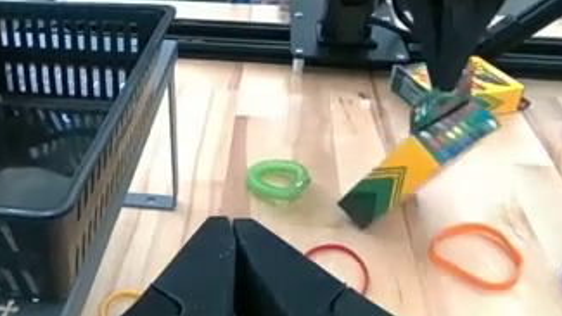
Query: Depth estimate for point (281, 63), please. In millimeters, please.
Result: 648 mm.
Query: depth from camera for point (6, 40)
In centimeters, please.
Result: 27.2 cm.
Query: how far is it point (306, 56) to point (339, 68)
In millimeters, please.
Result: 44 mm.
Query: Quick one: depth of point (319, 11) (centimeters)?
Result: 71.3 cm.
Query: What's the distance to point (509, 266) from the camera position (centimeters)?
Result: 41.6 cm.
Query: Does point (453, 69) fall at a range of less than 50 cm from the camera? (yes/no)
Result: Yes.
